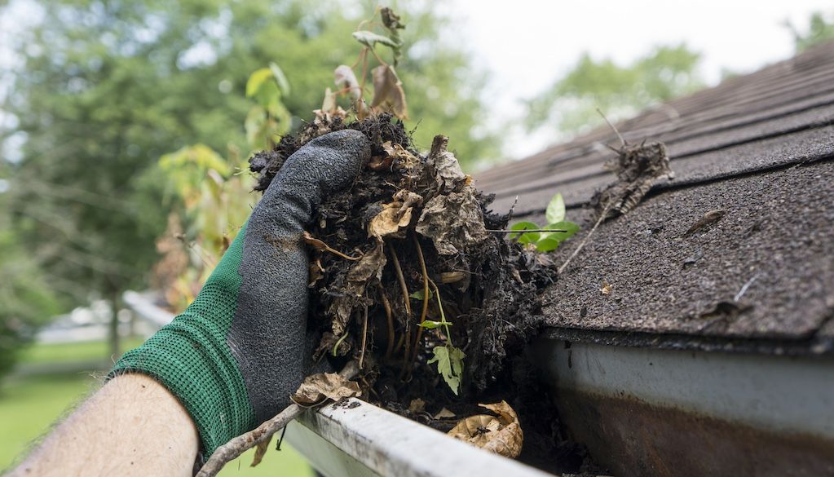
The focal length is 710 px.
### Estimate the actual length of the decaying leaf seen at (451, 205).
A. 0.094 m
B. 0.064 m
B

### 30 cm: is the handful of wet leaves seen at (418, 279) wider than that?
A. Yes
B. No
B

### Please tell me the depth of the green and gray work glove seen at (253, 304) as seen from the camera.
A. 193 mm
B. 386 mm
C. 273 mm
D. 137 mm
B

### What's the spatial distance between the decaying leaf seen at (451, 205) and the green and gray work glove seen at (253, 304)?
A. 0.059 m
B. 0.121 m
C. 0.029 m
B

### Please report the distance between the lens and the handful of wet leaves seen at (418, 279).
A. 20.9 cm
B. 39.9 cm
B

